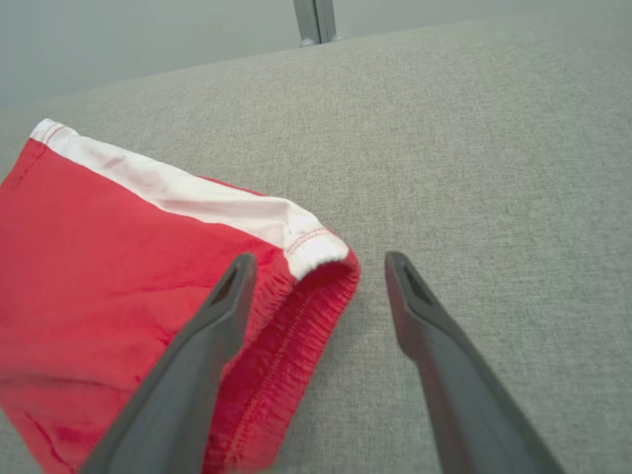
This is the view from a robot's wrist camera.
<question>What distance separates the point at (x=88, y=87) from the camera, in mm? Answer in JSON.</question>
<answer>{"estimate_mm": 755}</answer>
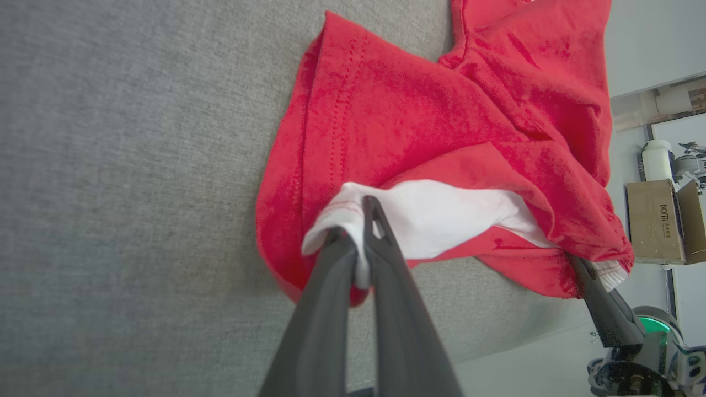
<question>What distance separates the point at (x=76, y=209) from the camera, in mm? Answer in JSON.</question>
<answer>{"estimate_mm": 80}</answer>
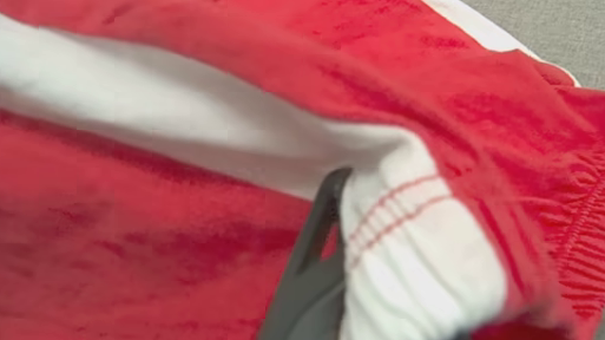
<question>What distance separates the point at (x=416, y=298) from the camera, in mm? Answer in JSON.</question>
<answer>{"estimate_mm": 70}</answer>
